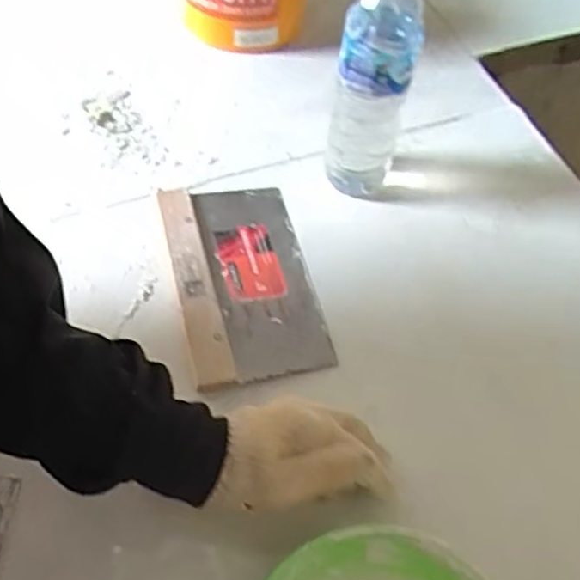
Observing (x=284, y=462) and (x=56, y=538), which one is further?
(x=56, y=538)

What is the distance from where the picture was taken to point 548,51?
76.2 centimetres

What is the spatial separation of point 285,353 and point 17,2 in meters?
0.826

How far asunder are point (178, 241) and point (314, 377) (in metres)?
0.167

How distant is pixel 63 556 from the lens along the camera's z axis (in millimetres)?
443

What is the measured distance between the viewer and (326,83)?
665 mm

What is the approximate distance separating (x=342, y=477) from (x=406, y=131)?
41.6 centimetres

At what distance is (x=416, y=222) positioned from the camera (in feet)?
2.057

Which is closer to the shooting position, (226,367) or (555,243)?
(226,367)

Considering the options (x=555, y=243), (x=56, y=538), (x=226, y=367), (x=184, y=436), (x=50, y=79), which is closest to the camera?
(x=184, y=436)

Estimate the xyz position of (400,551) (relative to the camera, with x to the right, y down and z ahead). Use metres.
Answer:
(0.068, 0.161, 0.393)

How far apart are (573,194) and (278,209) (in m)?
0.279

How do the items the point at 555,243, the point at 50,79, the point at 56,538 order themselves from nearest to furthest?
the point at 56,538
the point at 555,243
the point at 50,79

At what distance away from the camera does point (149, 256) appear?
0.570 meters

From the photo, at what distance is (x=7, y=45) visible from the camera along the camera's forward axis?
104.0cm

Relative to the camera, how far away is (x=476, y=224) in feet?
2.013

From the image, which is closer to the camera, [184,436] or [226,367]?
[184,436]

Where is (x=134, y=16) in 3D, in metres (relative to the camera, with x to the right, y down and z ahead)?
(-0.189, -0.334, 0.824)

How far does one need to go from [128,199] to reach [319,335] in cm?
22.6

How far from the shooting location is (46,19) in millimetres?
986

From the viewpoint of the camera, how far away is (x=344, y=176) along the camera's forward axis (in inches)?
24.68

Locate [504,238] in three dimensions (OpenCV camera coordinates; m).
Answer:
(0.206, -0.050, 0.616)

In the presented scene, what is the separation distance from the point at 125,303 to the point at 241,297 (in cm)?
9.5
